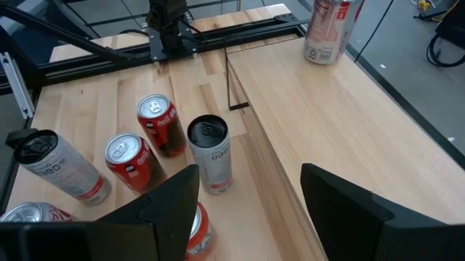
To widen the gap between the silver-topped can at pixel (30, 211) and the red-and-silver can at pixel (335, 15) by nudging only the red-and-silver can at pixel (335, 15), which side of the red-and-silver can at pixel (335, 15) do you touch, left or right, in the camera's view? left
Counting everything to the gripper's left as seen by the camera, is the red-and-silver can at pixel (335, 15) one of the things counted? no
